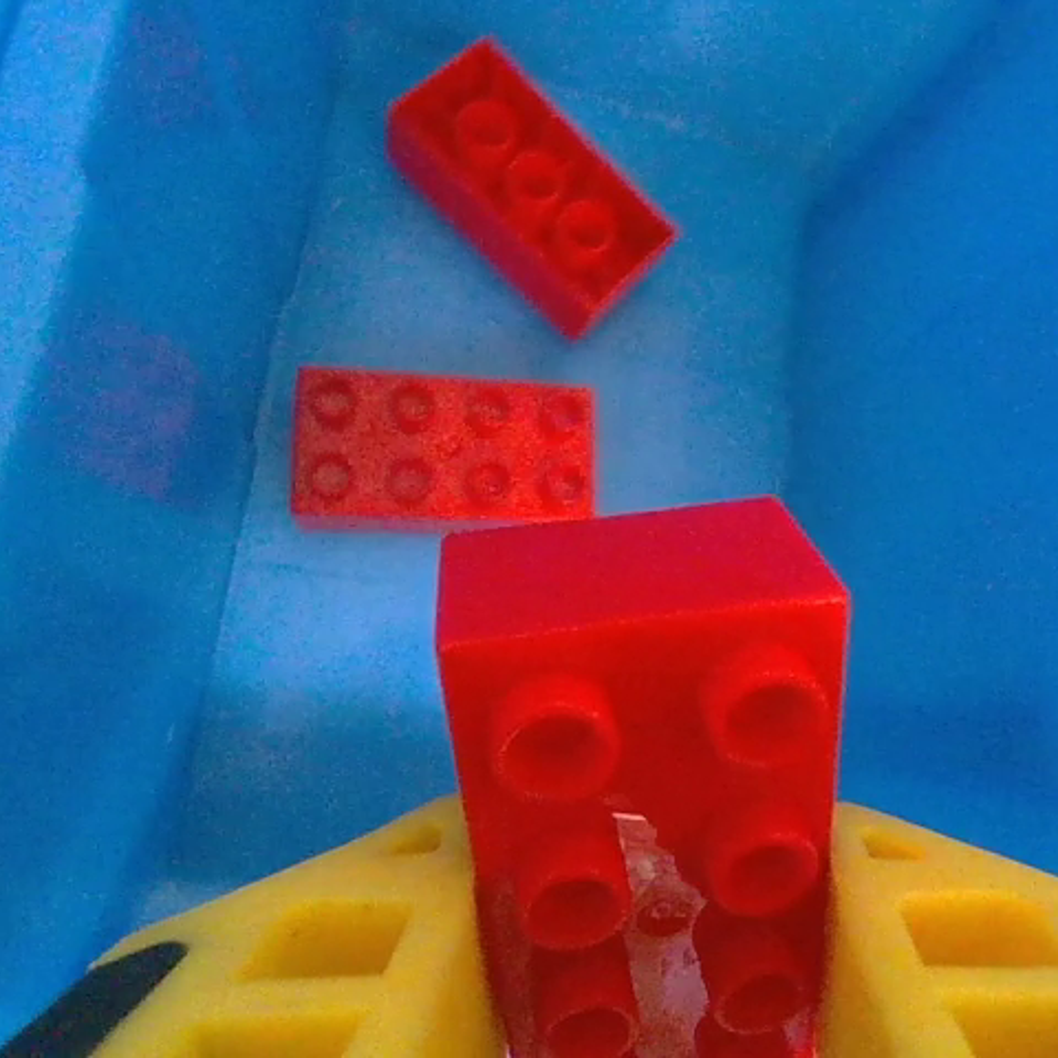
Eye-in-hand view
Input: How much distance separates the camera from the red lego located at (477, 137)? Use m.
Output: 0.20 m
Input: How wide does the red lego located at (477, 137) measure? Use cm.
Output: 4 cm
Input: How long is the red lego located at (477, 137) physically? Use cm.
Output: 6 cm
